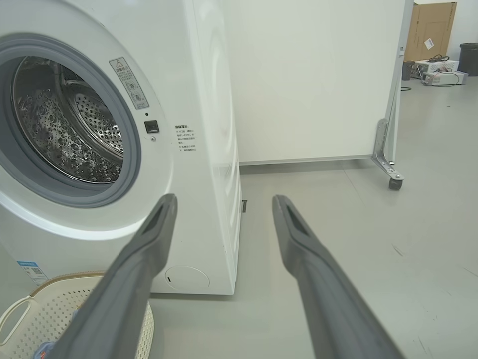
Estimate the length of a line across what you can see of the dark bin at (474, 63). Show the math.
Real size ~ 27.5 cm
Edges: (473, 76), (477, 43)
Apparent size = sqrt((477 - 473)**2 + (76 - 43)**2) = 33 px
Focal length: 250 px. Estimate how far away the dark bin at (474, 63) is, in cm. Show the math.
Depth = focal length * real size / apparent size = 250 * 27.5 / 33 = 208.3 cm
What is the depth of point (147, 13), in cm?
31.0
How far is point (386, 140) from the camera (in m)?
0.98
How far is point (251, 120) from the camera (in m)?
0.97
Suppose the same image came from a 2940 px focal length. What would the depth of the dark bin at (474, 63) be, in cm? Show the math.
Depth = focal length * real size / apparent size = 2940 * 27.5 / 33 = 2450.0 cm
